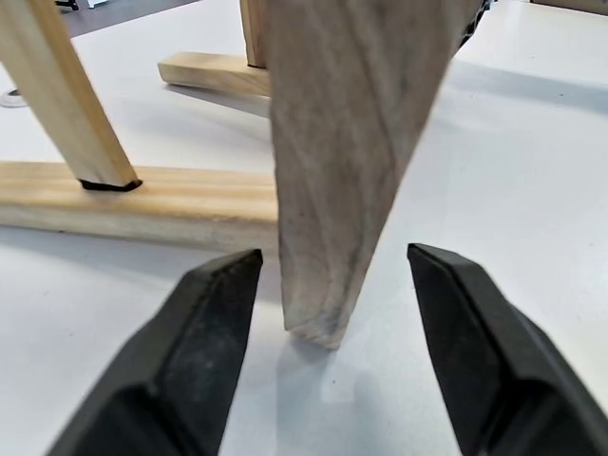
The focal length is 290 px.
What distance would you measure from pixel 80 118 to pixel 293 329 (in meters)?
0.129

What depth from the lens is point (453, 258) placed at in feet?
0.249

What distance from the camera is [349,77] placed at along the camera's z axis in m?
0.060

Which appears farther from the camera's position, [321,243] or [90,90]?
[90,90]

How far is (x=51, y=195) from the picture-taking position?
153 millimetres

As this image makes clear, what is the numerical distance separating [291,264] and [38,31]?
0.127 metres

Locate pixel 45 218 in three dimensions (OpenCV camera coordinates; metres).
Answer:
(-0.147, -0.014, 0.154)

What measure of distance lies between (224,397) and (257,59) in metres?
0.289

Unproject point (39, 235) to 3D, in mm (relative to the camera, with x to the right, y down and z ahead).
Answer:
(-155, -5, 159)

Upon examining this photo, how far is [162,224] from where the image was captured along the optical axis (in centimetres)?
14.4

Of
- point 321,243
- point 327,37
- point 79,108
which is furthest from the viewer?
point 79,108

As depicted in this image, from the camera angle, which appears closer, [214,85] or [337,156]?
[337,156]

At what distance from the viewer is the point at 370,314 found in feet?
0.445

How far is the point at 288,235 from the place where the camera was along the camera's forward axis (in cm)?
8.6

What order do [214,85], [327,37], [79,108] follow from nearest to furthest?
1. [327,37]
2. [79,108]
3. [214,85]

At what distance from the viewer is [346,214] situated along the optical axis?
76 millimetres

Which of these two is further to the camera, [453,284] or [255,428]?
[255,428]

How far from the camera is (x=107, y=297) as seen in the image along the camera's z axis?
0.447 feet

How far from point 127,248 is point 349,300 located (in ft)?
0.411

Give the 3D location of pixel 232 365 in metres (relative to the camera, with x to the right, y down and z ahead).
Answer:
(-0.022, 0.032, 0.075)

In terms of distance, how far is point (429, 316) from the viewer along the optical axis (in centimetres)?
8.0

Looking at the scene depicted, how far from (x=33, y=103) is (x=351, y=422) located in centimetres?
18.7

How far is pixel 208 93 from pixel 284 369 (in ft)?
0.933
